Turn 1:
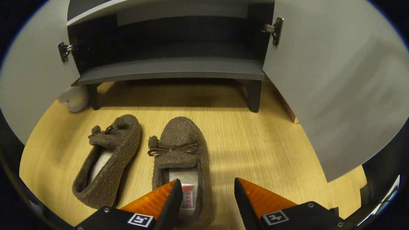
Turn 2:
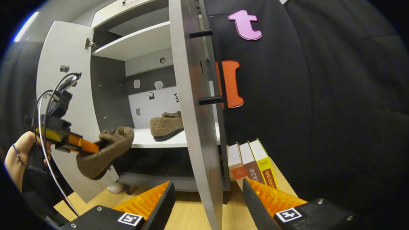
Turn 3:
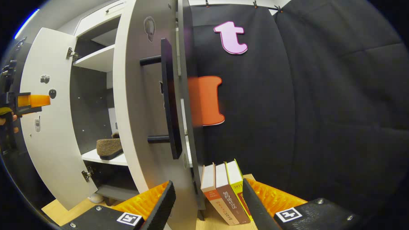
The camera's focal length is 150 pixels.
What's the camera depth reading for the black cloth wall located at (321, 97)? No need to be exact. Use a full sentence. In camera coordinates, the black cloth wall located at (321, 97) has a depth of 63 centimeters.
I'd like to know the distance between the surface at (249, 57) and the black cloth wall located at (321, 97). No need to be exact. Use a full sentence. The segment joining the surface at (249, 57) and the black cloth wall located at (321, 97) has a length of 53 centimeters.
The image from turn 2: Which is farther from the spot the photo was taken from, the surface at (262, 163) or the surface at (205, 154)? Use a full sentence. Between the surface at (262, 163) and the surface at (205, 154), the greater distance from the camera belongs to the surface at (262, 163).
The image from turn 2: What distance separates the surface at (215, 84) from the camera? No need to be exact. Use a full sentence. Along the camera's viewing axis, the surface at (215, 84) is 38 centimeters out.
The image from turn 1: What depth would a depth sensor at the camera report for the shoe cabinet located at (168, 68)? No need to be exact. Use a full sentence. The shoe cabinet located at (168, 68) lies at roughly 29 centimeters from the camera.
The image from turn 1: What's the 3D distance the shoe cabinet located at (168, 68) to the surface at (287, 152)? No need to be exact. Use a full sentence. Measured point to point, the shoe cabinet located at (168, 68) and the surface at (287, 152) are 34 centimeters apart.
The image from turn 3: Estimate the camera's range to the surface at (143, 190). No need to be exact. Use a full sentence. The camera sees the surface at (143, 190) at a depth of 13 centimeters.
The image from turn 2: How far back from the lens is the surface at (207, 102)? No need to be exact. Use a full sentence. The camera sees the surface at (207, 102) at a depth of 17 centimeters.
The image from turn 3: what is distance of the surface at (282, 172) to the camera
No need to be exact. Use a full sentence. As far as I can tell, the surface at (282, 172) is 83 centimeters from the camera.
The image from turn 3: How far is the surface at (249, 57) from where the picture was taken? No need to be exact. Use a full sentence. Along the camera's viewing axis, the surface at (249, 57) is 78 centimeters out.
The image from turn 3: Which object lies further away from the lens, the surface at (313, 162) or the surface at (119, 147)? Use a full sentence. Looking at the surface at (313, 162) and the surface at (119, 147), the one further back is the surface at (313, 162).
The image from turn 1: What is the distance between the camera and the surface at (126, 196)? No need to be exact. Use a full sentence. The camera sees the surface at (126, 196) at a depth of 20 centimeters.
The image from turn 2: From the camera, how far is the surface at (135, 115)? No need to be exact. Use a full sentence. The depth of the surface at (135, 115) is 77 centimeters.
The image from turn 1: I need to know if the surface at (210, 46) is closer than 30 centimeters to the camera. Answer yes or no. no
